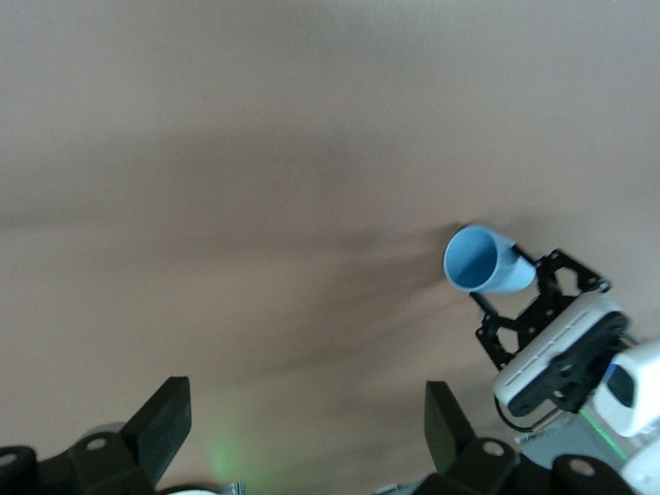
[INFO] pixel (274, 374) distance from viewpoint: 20 inches
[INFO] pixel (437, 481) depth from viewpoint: 3 inches
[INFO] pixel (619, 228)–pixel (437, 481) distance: 28 inches
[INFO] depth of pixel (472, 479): 4 inches
